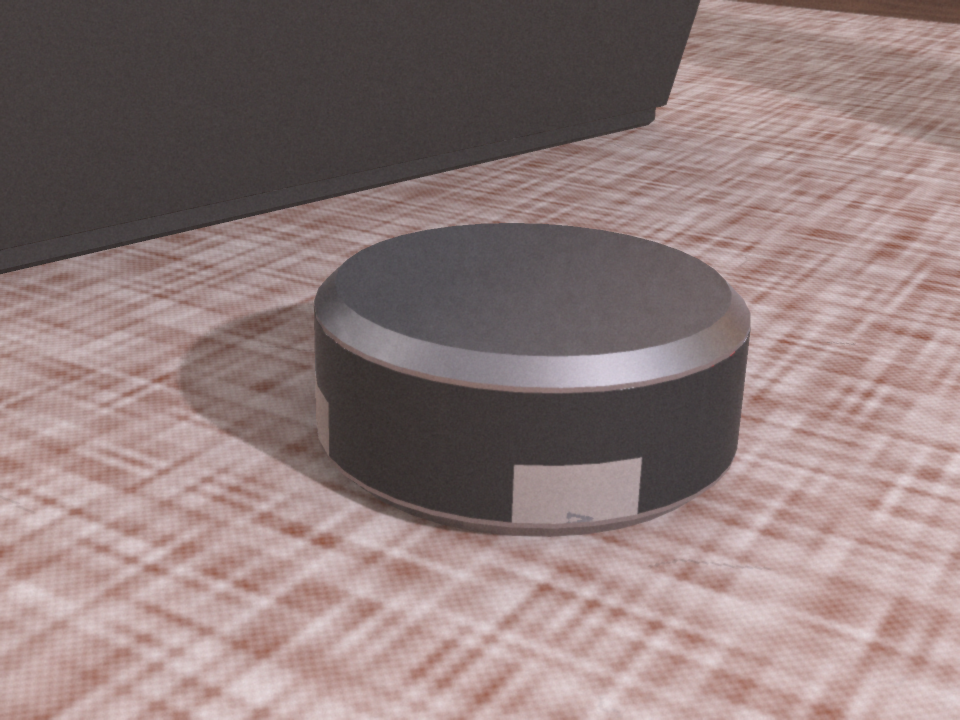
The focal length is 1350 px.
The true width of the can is 81 mm.
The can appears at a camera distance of 228 mm.
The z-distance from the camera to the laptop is 404 mm.
